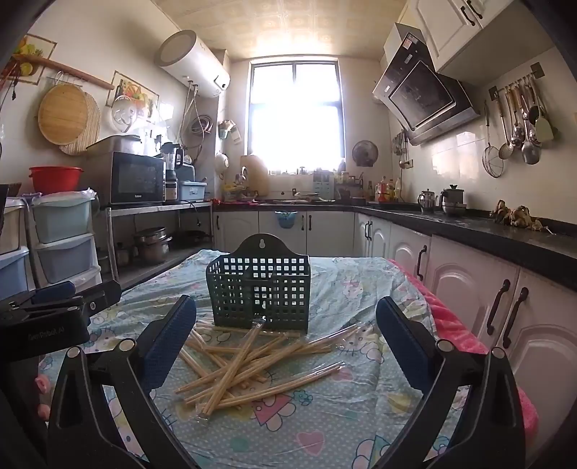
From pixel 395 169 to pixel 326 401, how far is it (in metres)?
2.384

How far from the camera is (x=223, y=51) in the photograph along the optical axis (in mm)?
1858

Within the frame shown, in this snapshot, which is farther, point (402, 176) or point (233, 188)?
point (233, 188)

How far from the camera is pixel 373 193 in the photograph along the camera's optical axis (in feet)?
7.163

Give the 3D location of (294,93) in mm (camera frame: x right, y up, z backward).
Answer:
(92, 1755, -2301)

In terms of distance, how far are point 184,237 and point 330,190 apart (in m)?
1.519

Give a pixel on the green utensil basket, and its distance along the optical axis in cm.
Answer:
(259, 288), 35.6 cm

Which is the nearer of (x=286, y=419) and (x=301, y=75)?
(x=286, y=419)

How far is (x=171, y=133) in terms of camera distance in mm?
1682

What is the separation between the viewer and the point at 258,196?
7.672 ft

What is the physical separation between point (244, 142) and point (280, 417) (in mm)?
2559

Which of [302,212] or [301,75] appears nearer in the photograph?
[302,212]

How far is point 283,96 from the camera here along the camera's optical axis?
2.318 m

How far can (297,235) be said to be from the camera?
1874mm

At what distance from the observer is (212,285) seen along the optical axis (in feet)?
1.166

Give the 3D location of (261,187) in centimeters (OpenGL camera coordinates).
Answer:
(-26.4, 53.2, -233.9)

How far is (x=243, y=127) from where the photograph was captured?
2.306 metres

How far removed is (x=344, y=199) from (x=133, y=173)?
1.888m
